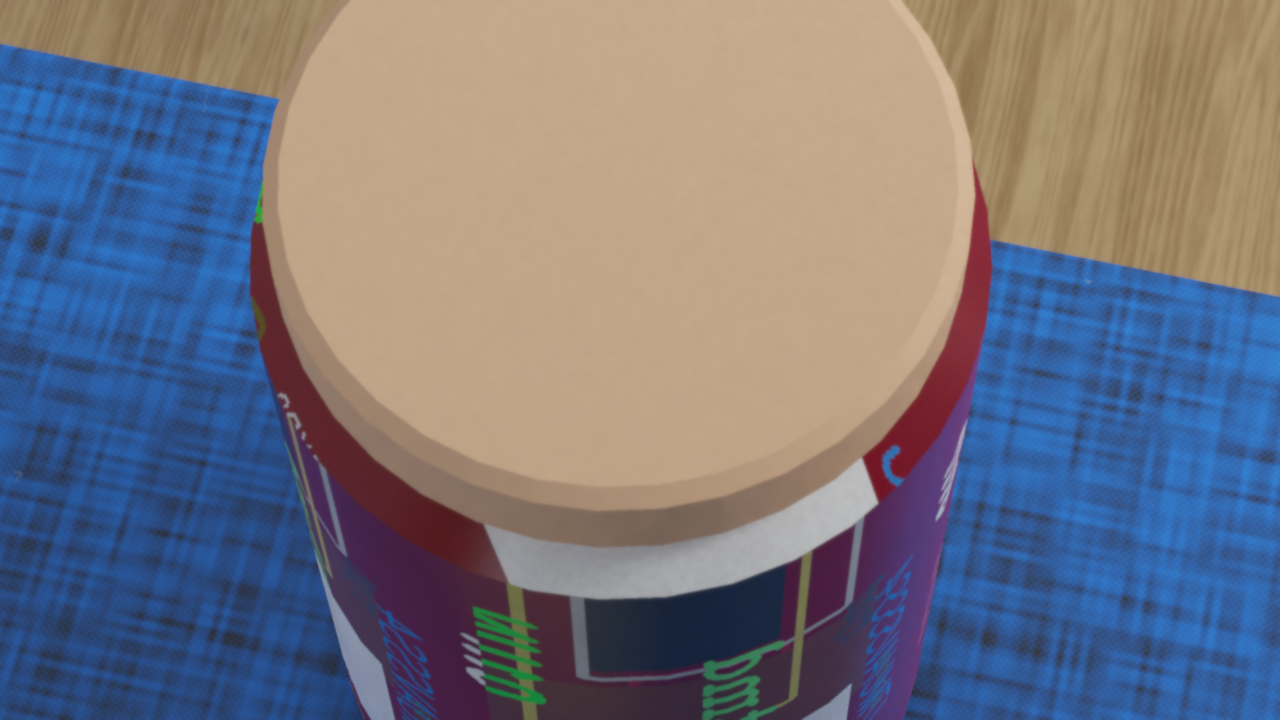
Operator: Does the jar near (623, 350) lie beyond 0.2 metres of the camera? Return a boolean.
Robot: True
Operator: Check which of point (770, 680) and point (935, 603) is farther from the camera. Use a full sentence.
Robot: For point (770, 680) versus point (935, 603), the deeper object is point (935, 603).
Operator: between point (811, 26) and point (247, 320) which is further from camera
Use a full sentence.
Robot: Checking point (811, 26) against point (247, 320), the farther from the camera turns out to be point (247, 320).
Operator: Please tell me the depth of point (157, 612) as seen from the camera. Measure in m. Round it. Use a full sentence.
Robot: From the viewpoint of this photo, point (157, 612) is 0.52 metres away.
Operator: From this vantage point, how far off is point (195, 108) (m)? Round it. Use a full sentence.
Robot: Point (195, 108) lies at roughly 0.56 metres from the camera.
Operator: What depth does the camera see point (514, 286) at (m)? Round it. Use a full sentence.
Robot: The camera's distance to point (514, 286) comes out to 0.37 metres.
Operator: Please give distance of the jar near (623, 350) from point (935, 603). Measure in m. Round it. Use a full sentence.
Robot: Measured in 3D, the distance from the jar near (623, 350) to point (935, 603) is 0.16 metres.
